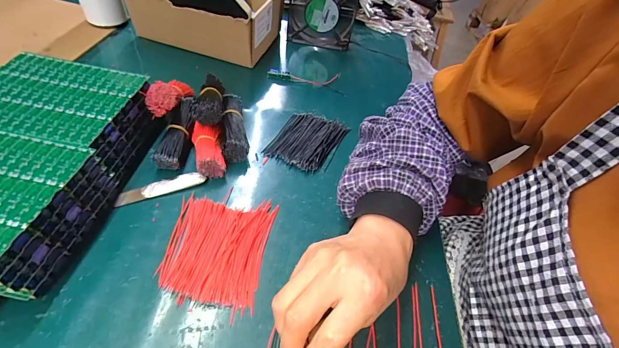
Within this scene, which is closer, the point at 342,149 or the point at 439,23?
the point at 342,149

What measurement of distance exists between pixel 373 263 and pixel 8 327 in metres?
0.28

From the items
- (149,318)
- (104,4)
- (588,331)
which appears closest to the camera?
(588,331)

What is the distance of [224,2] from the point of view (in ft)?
1.41

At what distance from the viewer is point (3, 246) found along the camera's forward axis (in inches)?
8.51

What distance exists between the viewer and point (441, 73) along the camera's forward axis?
36.0cm

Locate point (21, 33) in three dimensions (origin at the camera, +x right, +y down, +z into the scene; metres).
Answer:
(-0.455, -0.221, 0.489)

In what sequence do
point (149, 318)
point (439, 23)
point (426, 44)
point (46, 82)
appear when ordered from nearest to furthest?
point (149, 318)
point (46, 82)
point (426, 44)
point (439, 23)

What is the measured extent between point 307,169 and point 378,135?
0.09 m

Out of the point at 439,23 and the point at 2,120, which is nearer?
the point at 2,120

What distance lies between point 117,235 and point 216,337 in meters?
0.14

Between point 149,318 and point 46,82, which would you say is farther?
point 46,82

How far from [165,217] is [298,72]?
405 mm

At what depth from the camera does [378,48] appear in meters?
0.61

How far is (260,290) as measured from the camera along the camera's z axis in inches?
11.09

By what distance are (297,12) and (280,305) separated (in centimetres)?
65.0

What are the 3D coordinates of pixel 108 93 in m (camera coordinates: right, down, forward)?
(-0.219, -0.088, 0.338)

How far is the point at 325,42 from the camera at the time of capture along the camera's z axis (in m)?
0.60

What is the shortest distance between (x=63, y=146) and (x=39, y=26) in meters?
0.38

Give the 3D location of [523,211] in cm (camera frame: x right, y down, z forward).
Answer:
(16.6, 2.9, 24.0)

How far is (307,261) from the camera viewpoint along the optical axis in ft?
0.78

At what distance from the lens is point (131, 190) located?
1.100 feet

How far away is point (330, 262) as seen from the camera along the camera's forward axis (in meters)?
0.22
